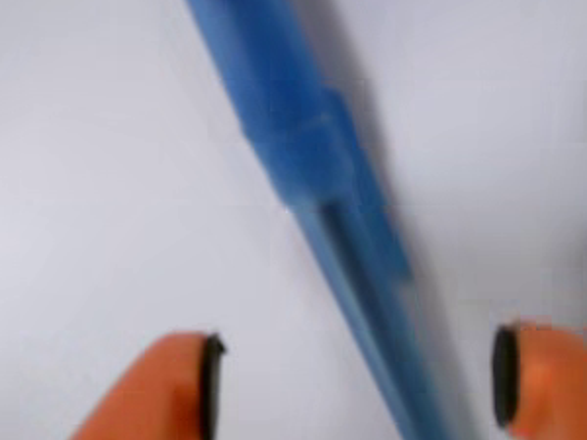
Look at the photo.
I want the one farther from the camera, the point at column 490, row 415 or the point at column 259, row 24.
The point at column 490, row 415
